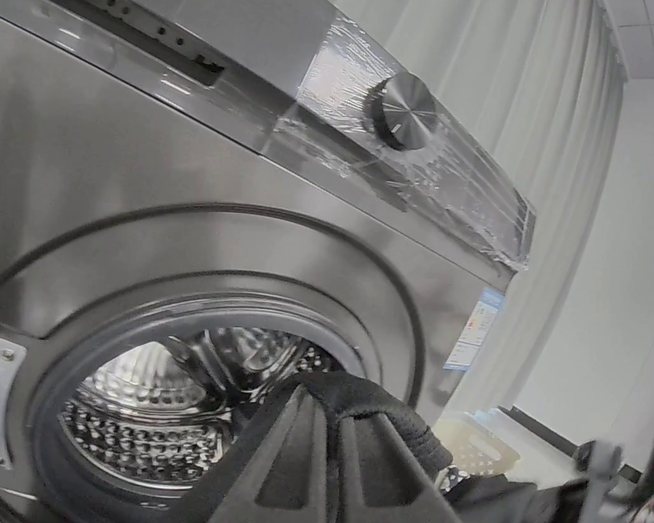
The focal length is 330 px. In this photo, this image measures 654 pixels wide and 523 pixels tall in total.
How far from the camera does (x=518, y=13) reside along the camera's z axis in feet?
3.223

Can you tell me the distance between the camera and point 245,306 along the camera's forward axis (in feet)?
0.772

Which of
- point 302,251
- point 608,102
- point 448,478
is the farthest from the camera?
point 608,102

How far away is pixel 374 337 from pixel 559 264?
2109 mm

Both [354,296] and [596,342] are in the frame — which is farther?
[596,342]

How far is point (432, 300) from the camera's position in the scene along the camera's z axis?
12.98 inches

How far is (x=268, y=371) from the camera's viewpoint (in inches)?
25.83

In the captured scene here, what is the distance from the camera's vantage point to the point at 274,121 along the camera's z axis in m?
0.191

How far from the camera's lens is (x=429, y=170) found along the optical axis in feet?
0.857

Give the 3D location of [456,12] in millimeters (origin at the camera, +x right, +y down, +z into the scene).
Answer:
(436, -801, 845)

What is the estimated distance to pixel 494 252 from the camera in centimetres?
35.2

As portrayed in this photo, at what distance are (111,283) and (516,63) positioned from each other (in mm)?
1482

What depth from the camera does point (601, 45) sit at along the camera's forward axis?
4.876 ft

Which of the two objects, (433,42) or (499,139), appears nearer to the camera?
(433,42)

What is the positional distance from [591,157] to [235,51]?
2.419 metres

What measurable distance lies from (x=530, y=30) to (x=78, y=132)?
5.376 ft

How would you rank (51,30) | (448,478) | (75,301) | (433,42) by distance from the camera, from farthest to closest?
(433,42) → (448,478) → (75,301) → (51,30)

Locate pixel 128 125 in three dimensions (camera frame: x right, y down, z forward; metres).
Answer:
(-0.111, -0.072, 0.155)

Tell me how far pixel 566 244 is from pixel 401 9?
1.804m

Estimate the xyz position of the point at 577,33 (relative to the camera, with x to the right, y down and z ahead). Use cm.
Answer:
(142.9, -121.4, 127.9)

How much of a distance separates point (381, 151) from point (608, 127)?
2.679m

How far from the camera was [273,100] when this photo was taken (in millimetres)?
183

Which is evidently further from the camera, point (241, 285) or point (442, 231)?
point (442, 231)
